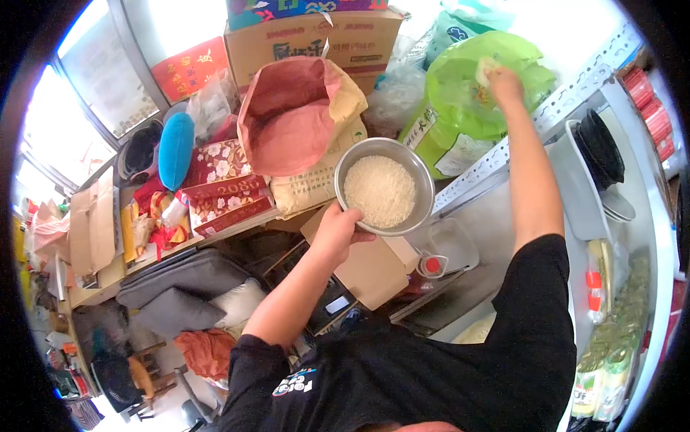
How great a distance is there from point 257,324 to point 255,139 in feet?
1.457

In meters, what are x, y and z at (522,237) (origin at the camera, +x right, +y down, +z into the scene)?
(0.260, 0.030, 0.251)

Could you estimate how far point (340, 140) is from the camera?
60.2 cm

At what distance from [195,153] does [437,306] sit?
41.20 inches

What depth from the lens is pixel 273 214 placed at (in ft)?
2.154

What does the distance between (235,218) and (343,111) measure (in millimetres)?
421

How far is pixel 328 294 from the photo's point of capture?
93.5 centimetres

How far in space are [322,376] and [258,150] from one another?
56.0 centimetres

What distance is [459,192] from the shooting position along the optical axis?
612 millimetres

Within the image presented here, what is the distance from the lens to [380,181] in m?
0.461

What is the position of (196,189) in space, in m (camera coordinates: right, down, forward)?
(-0.443, -0.080, 0.556)

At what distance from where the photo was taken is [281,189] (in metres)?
0.605

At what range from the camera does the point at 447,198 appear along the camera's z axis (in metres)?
0.663

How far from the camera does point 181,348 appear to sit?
2.244 feet

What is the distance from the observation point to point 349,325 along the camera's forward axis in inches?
33.98

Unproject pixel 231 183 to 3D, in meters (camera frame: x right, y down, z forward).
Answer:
(-0.305, -0.089, 0.543)

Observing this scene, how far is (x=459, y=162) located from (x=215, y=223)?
726mm

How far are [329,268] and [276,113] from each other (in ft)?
1.368
